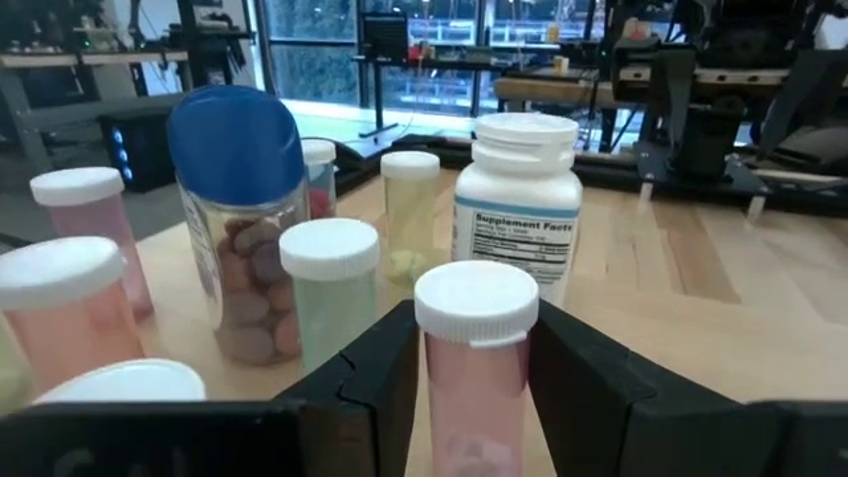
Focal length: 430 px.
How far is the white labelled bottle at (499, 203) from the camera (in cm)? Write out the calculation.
True span ≈ 4.7 cm
Edges: (455, 199), (579, 212)
Span in the image = √((579 - 455)² + (212 - 199)²) = 125 px
Depth = focal length · true span / span in the image = 430 · 4.7 / 125 = 16.2 cm
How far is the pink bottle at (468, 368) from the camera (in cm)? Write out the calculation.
True span ≈ 2.1 cm
Edges: (427, 368), (528, 368)
Span in the image = 528 - 427 = 101 px
Depth = focal length · true span / span in the image = 430 · 2.1 / 101 = 8.9 cm
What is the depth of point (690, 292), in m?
0.301
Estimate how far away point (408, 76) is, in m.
3.743
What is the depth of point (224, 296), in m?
0.141
